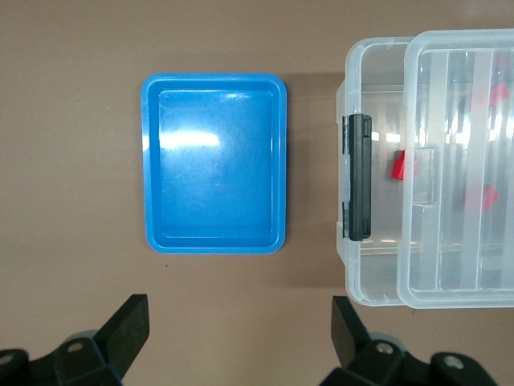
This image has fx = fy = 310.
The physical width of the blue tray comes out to 26.3 cm.
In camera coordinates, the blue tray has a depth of 59.4 cm.
